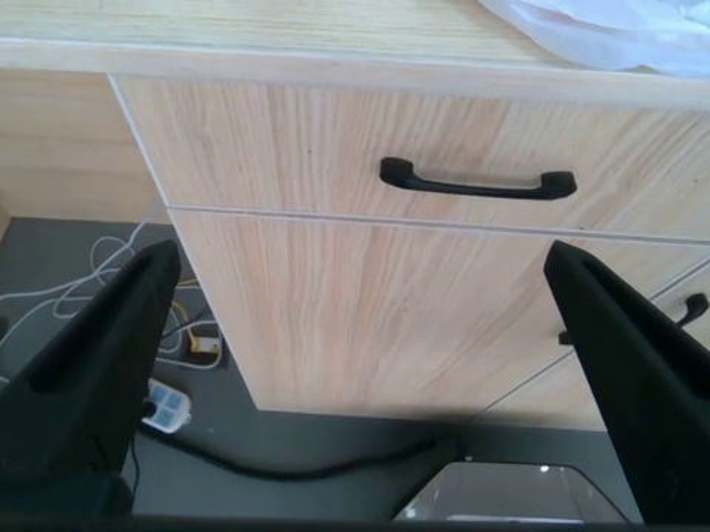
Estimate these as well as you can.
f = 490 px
distance from camera to pixel (642, 98)?
A. 0.374 meters
B. 0.184 meters
C. 0.262 meters
D. 0.129 meters
C

What's the range from the camera to pixel (533, 319)?
A. 3.067 meters
B. 0.943 meters
C. 0.523 meters
D. 1.701 meters
C

State how much farther from the camera pixel (49, 318) is than pixel (188, 176).
A. 0.693 meters
B. 1.332 meters
C. 0.360 meters
D. 0.187 meters
A

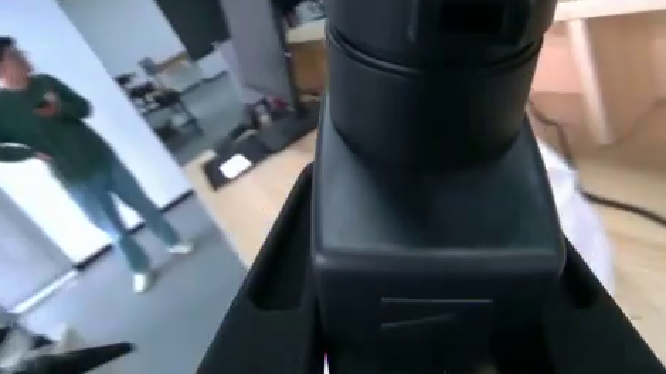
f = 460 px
distance from camera to pixel (543, 210)?
A. 0.069 meters
B. 0.040 meters
A

What's the range from the camera to pixel (661, 316)?
A. 0.316 meters
B. 0.167 meters
A

State how much farther from the camera pixel (234, 271) is than pixel (573, 318).
A. 2.442 meters
B. 1.112 meters
C. 5.362 meters
D. 0.506 meters
A

